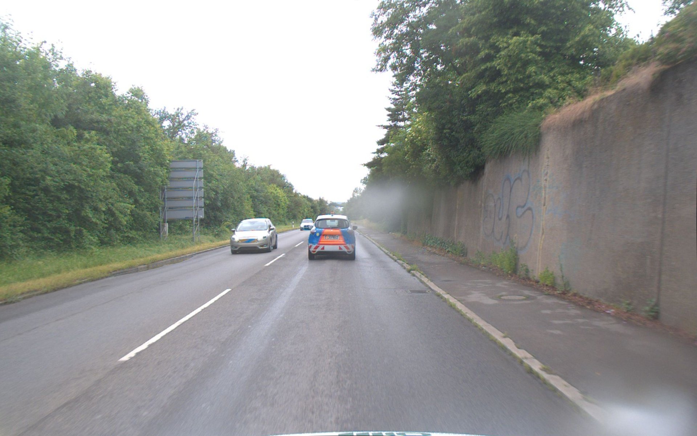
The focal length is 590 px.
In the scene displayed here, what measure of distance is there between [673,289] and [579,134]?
159 inches

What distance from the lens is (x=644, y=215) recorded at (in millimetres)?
8303

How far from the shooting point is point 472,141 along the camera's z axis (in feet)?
58.9

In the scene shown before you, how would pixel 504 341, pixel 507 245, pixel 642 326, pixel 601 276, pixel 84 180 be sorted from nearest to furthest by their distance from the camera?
1. pixel 504 341
2. pixel 642 326
3. pixel 601 276
4. pixel 507 245
5. pixel 84 180

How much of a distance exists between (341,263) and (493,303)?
9617 millimetres

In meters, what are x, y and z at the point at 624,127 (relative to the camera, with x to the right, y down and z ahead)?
(4.18, -1.28, 9.08)

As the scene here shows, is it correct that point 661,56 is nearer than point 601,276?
Yes

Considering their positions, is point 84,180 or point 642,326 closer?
point 642,326

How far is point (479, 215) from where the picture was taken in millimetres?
18156

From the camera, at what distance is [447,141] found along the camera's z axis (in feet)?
64.0

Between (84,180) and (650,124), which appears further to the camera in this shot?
(84,180)

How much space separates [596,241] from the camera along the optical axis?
9.74 m

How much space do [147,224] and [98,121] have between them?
707 cm

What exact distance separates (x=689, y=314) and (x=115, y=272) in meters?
15.0

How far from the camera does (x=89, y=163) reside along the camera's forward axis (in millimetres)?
23816

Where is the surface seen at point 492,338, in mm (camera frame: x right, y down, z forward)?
(1750, 1496, 7423)

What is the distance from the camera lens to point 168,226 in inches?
1470

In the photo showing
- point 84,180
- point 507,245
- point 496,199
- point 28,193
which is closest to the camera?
point 507,245

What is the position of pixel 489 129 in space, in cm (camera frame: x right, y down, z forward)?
(372, -222, 1612)

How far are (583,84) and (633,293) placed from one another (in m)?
6.03

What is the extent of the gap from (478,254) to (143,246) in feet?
56.5

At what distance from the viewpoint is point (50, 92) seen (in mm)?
21172

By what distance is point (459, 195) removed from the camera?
21593 millimetres
